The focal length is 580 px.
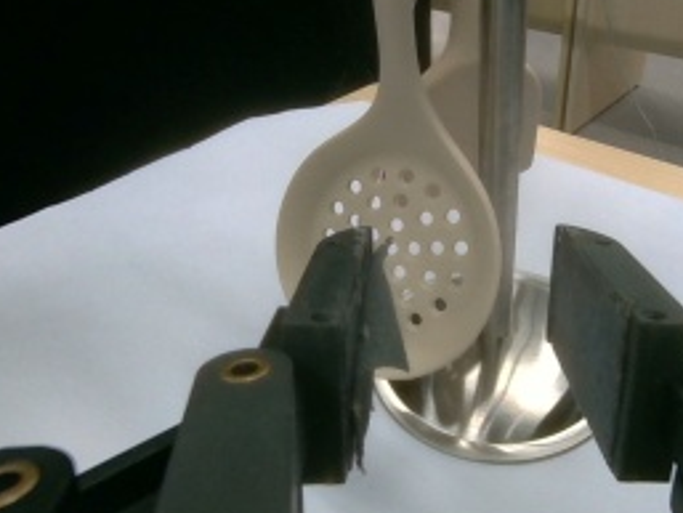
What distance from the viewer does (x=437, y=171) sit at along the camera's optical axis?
21.8 centimetres

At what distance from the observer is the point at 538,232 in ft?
1.392

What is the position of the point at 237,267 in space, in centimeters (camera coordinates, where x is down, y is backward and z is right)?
(0.7, -42.3, -7.2)

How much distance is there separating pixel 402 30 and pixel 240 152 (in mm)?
365

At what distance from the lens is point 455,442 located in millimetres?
288

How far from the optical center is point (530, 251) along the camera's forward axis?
0.409m

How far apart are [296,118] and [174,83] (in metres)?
0.142

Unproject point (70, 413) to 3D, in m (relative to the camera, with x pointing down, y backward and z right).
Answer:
(0.086, -0.339, -0.147)

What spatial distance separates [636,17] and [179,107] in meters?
1.341

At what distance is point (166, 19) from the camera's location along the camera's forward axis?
2.005 ft

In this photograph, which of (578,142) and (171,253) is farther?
(578,142)

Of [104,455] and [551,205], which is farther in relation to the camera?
[551,205]

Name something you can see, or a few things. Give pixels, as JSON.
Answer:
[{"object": "slotted spoon", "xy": [394, 245]}]

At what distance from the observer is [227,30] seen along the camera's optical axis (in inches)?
26.41

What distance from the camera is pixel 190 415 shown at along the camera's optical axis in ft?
0.213

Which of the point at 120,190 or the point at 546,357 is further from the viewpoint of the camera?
the point at 120,190

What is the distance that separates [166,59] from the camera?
2.036ft
